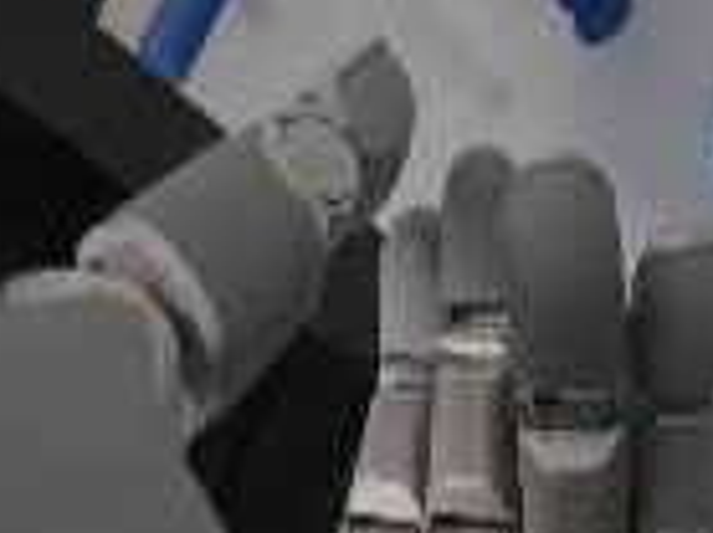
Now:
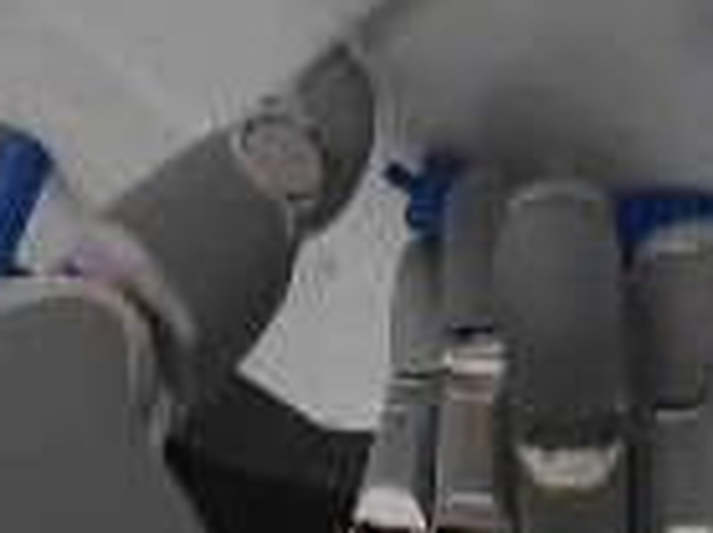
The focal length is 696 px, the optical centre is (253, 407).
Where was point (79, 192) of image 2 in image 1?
[269, 2]
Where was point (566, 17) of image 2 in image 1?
out of view
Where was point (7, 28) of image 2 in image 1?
out of view
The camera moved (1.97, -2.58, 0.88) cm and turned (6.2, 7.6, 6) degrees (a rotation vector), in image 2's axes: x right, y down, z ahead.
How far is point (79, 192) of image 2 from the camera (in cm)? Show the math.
Same point in image 1: (269, 2)
Lens distortion: too large to triangulate
Depth ~ 20.1 cm
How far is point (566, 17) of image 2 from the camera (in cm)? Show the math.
Same point in image 1: out of view, so can't triangulate
Depth ~ 8.9 cm
